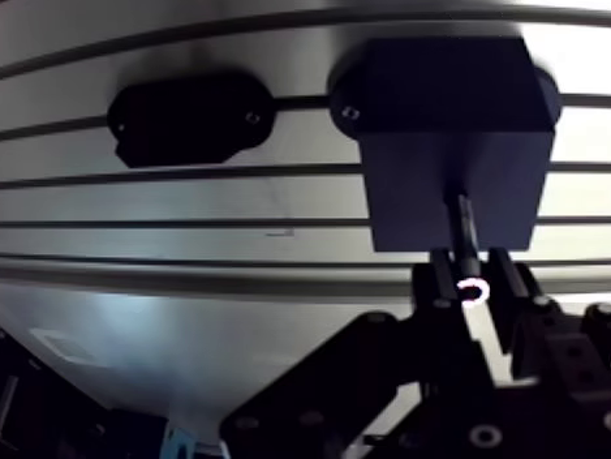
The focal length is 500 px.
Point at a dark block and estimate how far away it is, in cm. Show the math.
Location: (446, 102)
Edges: (360, 144), (551, 144)
Size in pixels = 551 − 360 = 191 px
Real size ≈ 7.3 cm
Distance = focal length × real size / size in pixels = 500 × 7.3 / 191 = 19.1 cm
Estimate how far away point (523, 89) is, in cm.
19.4
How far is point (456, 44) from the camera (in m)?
0.218
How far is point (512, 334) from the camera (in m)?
0.141
